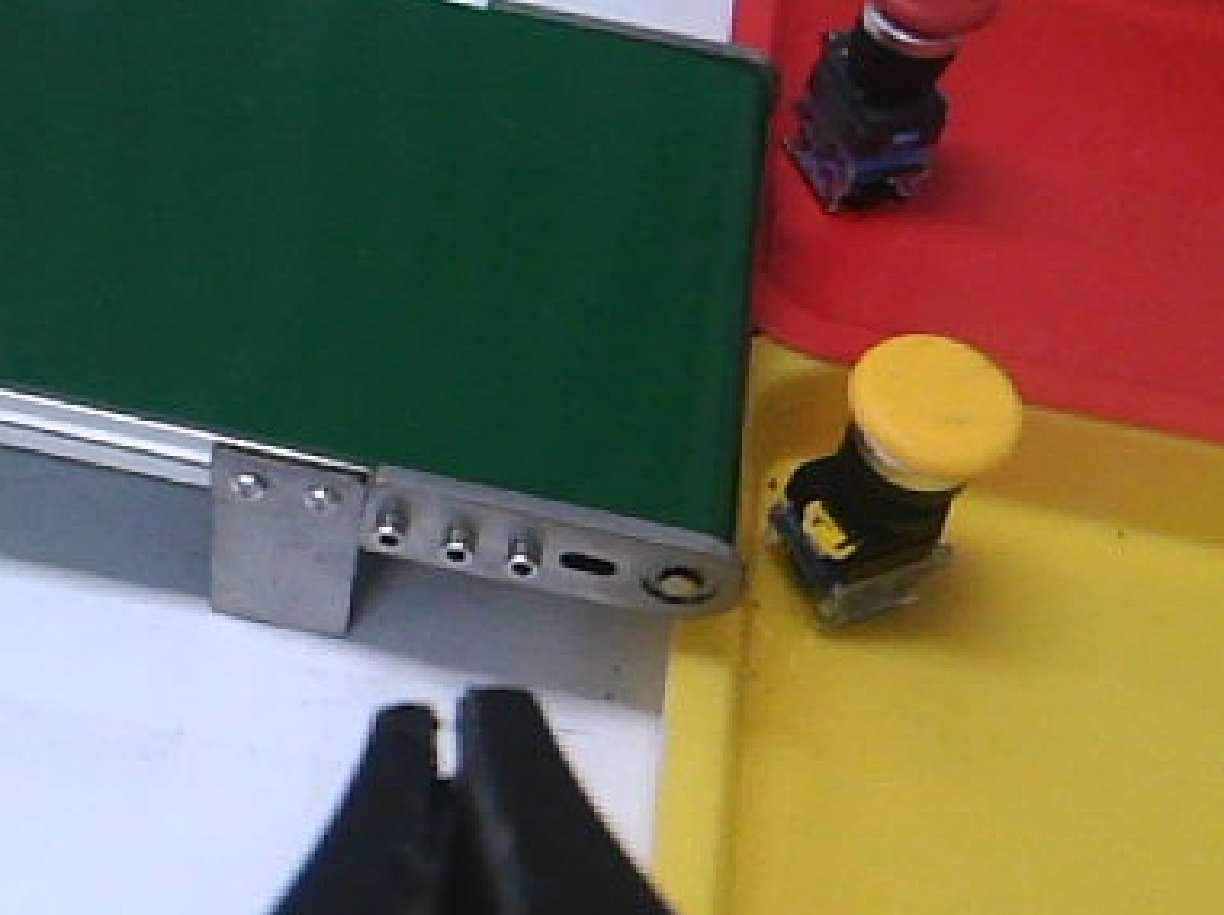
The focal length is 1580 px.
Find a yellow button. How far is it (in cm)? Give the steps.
Pixel: (930, 402)
Opposite edges: (903, 336), (967, 477)
Size in pixels = sqrt((967 - 903)^2 + (477 - 336)^2) = 155 px
Physical size: about 3.6 cm
Depth = focal length * physical size / size in pixels = 1580 * 3.6 / 155 = 36.7 cm
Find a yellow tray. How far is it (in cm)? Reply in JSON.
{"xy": [1087, 845], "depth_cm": 36.7}
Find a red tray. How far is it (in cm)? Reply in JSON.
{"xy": [1203, 203], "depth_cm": 50.2}
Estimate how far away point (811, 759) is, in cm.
37.2
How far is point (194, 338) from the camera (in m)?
0.341
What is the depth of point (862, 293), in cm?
46.2
